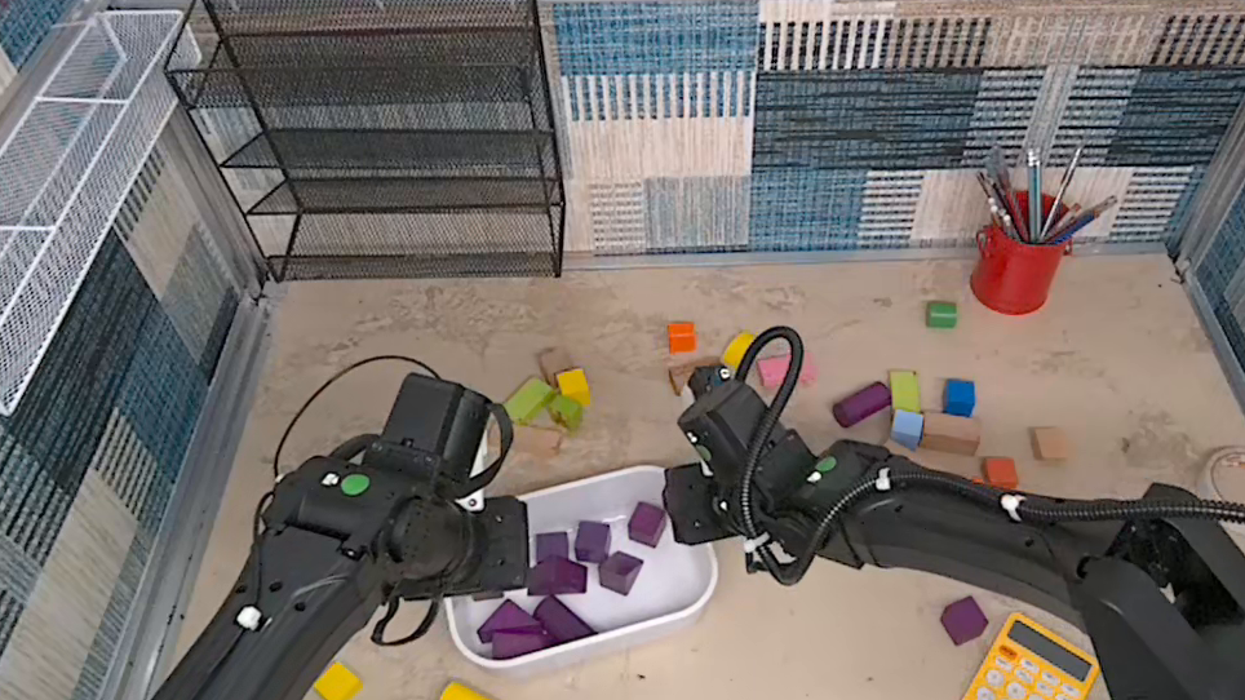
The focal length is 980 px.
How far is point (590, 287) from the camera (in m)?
1.213
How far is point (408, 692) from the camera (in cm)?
89.3
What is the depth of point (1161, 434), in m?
1.062
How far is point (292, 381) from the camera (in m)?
1.119
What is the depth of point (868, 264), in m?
1.259
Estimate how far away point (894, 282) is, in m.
1.219
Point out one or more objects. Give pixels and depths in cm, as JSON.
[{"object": "lime green brick", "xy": [530, 398], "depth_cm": 108.8}, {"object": "roll of tape", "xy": [1239, 475], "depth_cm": 102.3}, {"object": "red pen cup", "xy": [1014, 278], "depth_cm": 116.8}, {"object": "purple cube by calculator", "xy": [966, 627], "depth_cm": 91.5}]
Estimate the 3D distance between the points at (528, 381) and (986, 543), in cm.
63.6
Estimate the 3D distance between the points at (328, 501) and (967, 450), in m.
0.698
